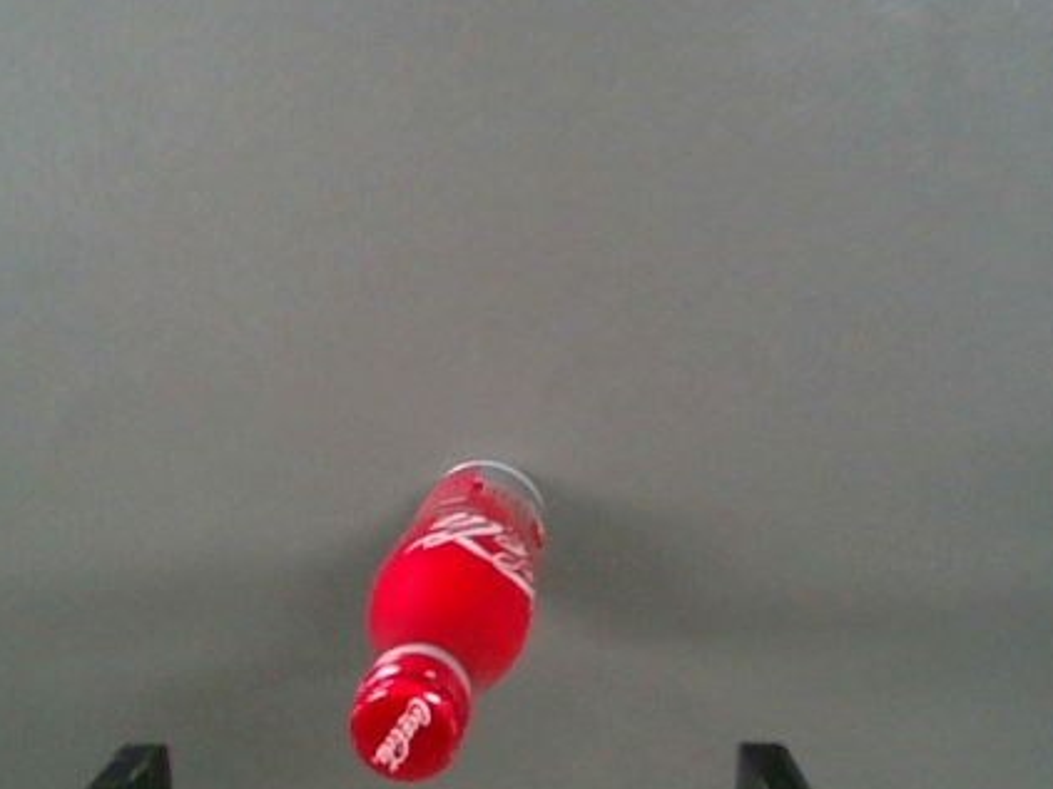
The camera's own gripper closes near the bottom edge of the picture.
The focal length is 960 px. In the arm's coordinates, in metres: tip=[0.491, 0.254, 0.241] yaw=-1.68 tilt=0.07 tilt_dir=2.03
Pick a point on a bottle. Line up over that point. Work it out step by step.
Bottle: pixel (456, 586)
Going straight down, the gripper lands at: (520, 460)
Offset right in the image ≈ -0.013 m
Offset up in the image ≈ -0.012 m
Image right, in the arm's axes = (cos(yaw), sin(yaw)) = (cos(-1.68), sin(-1.68)) = (-0.109, -0.994)
Image up, in the arm's axes = (-sin(yaw), cos(yaw)) = (0.994, -0.109)
Move = offset right · image right + offset up · image up = -0.013 · (-0.109, -0.994) + (-0.012) · (0.994, -0.109) = (-0.011, 0.014) m
New position = tip + move = (0.491, 0.254) + (-0.011, 0.014) = (0.480, 0.268) m
Length of the move = √((-0.011)² + 0.014²) = 0.018 m
Lined up before the move (within 0.02 m)? 0.018 < 0.02, so yes
